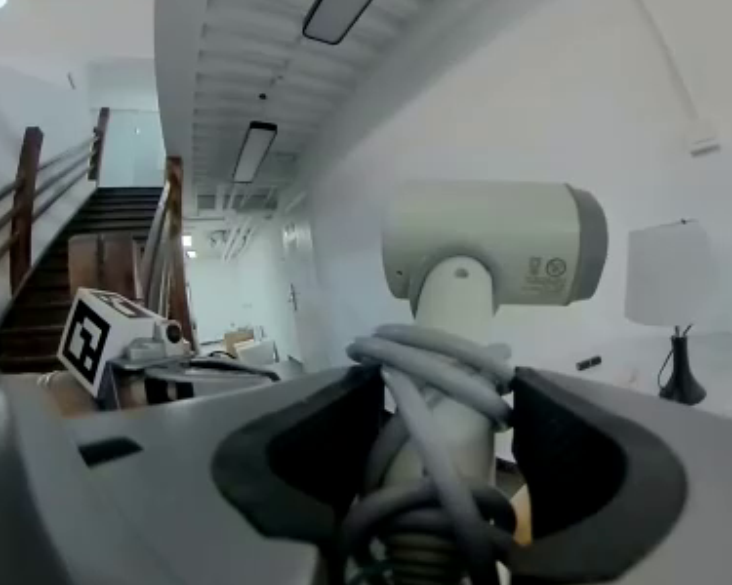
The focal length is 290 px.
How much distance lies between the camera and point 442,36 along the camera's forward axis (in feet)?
4.00

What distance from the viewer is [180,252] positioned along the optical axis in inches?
115.23

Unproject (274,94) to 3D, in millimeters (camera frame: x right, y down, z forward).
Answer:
(-908, -1668, 2290)

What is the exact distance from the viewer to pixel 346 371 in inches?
3.83

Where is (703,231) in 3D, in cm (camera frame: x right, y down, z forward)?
(57.2, -7.3, 28.9)

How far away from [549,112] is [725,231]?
2.465 feet

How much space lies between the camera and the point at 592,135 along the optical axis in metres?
0.70

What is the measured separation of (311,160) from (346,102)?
3.411 ft

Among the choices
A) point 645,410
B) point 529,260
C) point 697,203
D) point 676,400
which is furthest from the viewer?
point 697,203

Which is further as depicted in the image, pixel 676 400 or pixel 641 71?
pixel 641 71

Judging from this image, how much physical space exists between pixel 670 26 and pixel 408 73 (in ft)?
4.90

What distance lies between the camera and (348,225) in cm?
253.9

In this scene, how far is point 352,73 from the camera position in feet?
6.67

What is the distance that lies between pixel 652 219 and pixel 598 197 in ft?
0.66

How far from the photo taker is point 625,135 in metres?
0.60

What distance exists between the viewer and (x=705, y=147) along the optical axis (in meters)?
0.38

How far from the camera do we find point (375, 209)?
6.862ft

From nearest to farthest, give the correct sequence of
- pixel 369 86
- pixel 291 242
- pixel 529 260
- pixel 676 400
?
pixel 529 260 → pixel 676 400 → pixel 369 86 → pixel 291 242

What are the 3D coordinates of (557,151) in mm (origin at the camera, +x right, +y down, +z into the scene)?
(683, -504, 831)

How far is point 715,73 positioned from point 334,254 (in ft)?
9.47

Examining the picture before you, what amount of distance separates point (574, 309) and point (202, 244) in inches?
223.58

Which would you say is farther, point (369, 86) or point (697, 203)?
point (369, 86)

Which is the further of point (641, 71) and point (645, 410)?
point (641, 71)
